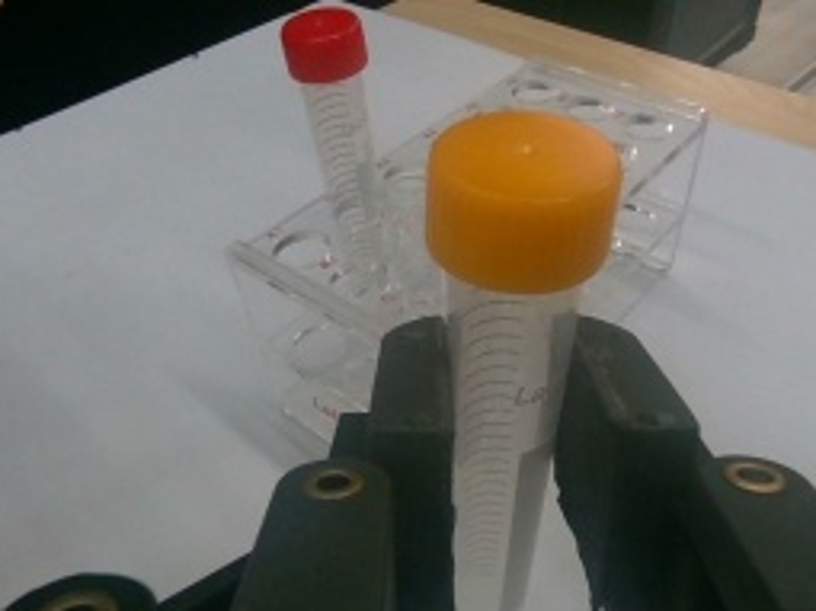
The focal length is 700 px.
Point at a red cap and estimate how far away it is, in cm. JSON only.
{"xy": [321, 33], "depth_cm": 17.0}
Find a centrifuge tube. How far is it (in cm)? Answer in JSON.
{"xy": [523, 174], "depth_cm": 6.8}
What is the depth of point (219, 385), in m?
0.27
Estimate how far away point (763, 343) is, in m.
0.27
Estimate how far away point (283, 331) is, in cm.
22.2
